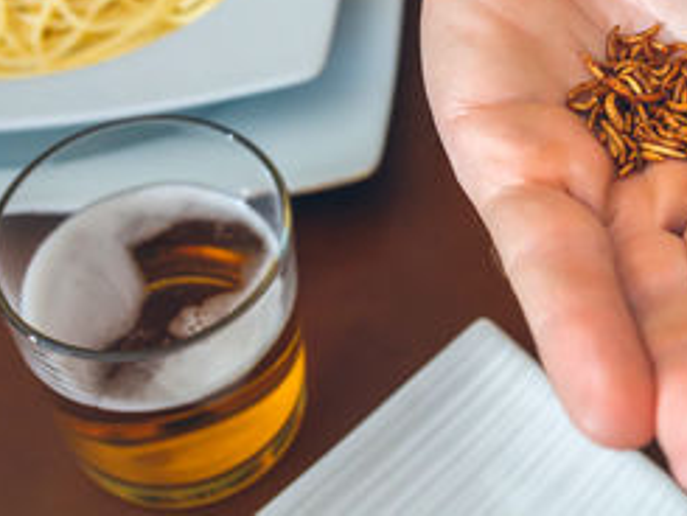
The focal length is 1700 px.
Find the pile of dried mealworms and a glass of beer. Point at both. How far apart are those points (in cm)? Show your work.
Pile of dried mealworms: at (657, 102), depth ≈ 43.7 cm
Glass of beer: at (155, 304), depth ≈ 43.6 cm
Difference in the image plane ≈ 13.9 cm
Depth difference = 43.7 - 43.6 = 0.1 cm
Total distance = √(difference in the image plane² + depth difference²) = √(13.9² + 0.1²) = 13.9 cm
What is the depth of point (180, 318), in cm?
43.4
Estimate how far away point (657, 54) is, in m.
0.458
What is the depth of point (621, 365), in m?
0.355
